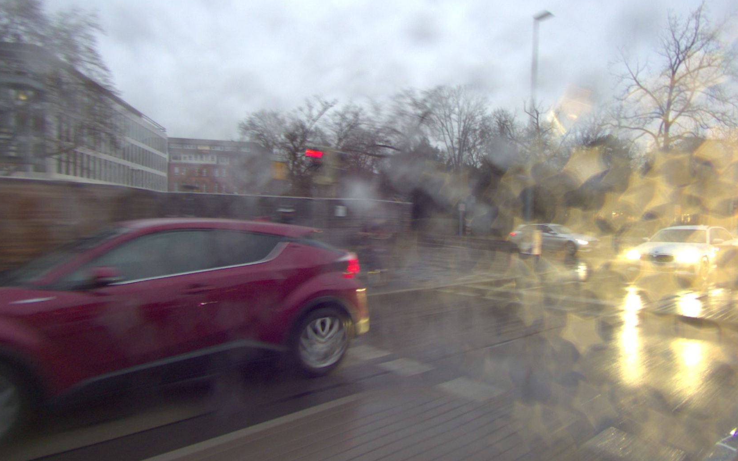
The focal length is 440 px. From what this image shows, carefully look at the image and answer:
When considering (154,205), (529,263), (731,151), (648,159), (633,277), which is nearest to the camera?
(633,277)

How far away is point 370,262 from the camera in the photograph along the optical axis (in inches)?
441

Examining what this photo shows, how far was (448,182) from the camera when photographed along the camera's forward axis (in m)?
53.8

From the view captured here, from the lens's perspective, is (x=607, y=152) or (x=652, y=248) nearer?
(x=652, y=248)

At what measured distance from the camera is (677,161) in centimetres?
5193

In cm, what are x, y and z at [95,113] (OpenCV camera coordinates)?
(-2364, -978, 3864)

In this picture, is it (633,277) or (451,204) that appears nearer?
(633,277)

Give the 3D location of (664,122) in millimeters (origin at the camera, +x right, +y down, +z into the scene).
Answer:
(28332, -9993, 42002)

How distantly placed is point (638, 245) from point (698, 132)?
3651 cm

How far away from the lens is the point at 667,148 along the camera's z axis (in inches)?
1757

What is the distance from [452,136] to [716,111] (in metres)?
42.3

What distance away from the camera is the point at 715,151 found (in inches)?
1615

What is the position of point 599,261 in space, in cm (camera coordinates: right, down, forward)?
(1105, 146, 2109)

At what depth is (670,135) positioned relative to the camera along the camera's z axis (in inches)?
1771

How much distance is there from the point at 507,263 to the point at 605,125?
95.7 feet

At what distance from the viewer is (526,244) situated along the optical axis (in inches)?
632

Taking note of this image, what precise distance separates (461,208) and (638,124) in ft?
67.0

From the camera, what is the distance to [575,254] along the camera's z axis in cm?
2119

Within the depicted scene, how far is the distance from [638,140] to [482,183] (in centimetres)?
1498

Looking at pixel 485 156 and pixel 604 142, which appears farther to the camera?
pixel 485 156

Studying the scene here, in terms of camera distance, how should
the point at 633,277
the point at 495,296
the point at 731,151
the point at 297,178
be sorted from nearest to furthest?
the point at 495,296
the point at 633,277
the point at 297,178
the point at 731,151

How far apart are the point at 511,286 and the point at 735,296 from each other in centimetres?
438

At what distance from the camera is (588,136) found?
3651 cm
